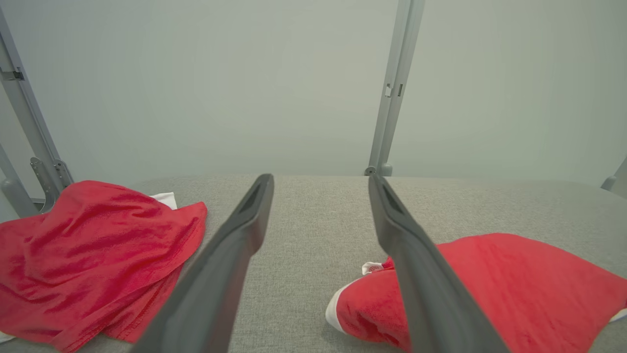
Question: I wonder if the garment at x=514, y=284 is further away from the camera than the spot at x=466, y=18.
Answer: No.

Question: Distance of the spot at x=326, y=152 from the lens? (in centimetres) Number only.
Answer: 74.5

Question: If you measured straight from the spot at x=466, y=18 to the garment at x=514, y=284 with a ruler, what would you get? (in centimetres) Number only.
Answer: 66.5

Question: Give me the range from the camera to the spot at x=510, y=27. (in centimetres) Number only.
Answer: 61.4

